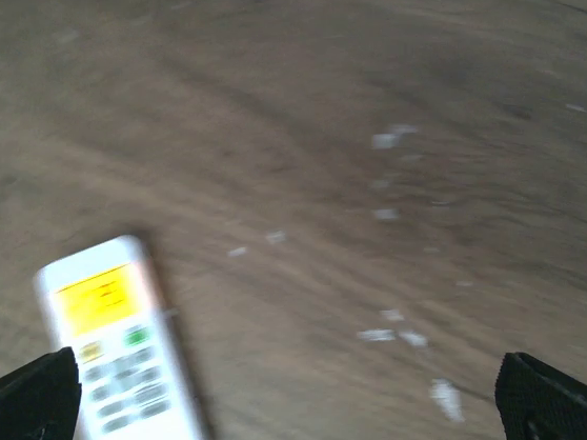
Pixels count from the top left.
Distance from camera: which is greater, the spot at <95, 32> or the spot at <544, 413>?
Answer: The spot at <95, 32>.
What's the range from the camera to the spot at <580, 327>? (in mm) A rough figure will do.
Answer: About 219mm.
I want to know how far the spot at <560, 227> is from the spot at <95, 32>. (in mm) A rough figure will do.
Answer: About 299mm.
